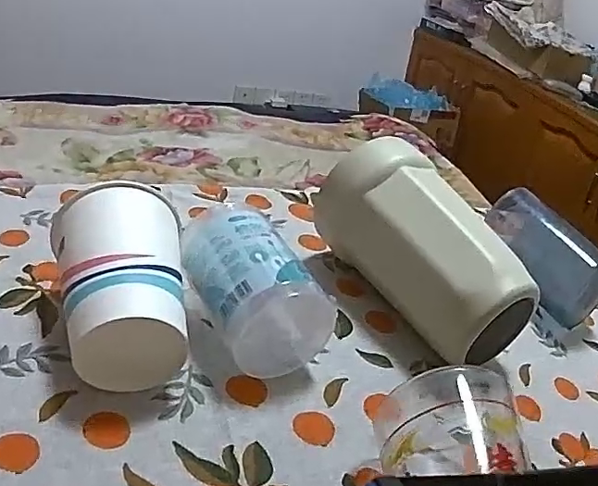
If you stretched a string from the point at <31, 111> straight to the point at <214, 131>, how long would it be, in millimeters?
~435 millimeters
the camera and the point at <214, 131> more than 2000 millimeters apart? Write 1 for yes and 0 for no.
0
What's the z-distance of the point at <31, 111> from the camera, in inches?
47.5 inches or so.
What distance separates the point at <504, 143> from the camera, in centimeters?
I'd estimate 191.4 centimeters.
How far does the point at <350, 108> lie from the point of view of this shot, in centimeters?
Roughly 249.9 centimeters from the viewpoint.
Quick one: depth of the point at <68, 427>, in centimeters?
Around 22.0 centimeters.
